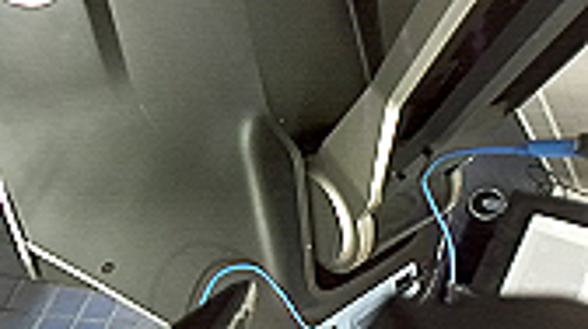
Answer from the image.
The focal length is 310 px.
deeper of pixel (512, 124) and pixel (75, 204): Pixel (512, 124).
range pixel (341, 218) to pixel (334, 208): 0.011 metres.
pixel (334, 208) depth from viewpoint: 0.286 metres.
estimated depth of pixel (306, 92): 0.397 metres.
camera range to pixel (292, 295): 0.353 metres.
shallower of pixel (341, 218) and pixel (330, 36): Pixel (341, 218).
